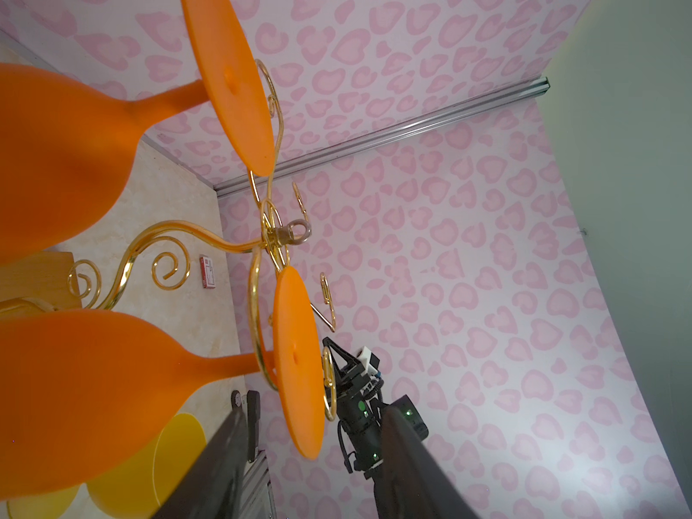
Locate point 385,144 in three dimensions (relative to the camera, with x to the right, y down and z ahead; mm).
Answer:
(109, -314, 866)

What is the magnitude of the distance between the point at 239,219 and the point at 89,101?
31.73 inches

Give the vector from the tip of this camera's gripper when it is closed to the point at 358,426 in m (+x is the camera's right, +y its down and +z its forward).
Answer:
(0.030, 0.216, 0.407)

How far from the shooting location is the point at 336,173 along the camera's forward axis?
2.854 feet

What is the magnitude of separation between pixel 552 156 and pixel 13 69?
1.005 metres

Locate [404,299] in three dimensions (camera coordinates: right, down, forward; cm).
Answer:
(15.5, 10.4, 81.6)

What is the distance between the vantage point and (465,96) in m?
0.813

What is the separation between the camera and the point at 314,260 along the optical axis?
0.848 meters

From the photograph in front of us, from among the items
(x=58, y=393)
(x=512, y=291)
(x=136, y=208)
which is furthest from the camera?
(x=512, y=291)

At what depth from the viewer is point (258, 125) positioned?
131 mm

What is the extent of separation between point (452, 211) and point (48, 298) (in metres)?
0.842

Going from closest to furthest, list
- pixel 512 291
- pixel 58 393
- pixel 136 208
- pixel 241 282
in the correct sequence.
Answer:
1. pixel 58 393
2. pixel 136 208
3. pixel 512 291
4. pixel 241 282

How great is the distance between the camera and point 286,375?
104mm

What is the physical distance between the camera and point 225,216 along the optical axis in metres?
0.890

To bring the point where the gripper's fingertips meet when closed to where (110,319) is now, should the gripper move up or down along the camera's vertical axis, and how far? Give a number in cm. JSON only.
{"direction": "up", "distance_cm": 2.3}

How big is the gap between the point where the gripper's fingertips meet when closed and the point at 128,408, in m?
0.089

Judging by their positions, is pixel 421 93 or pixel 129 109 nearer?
pixel 129 109

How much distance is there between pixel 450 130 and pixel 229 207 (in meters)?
0.689

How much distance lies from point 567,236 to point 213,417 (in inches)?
36.99

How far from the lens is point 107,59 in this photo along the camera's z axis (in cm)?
42.1

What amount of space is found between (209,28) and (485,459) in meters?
0.928

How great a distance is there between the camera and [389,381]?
794 mm

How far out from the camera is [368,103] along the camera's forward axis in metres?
0.720

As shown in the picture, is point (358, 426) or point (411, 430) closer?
point (411, 430)

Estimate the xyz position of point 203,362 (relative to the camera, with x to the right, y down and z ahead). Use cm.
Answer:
(-6.8, 4.6, 13.2)

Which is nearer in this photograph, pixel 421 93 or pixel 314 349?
pixel 314 349

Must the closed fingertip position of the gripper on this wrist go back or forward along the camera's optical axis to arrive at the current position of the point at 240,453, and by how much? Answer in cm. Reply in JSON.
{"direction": "back", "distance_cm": 1.8}
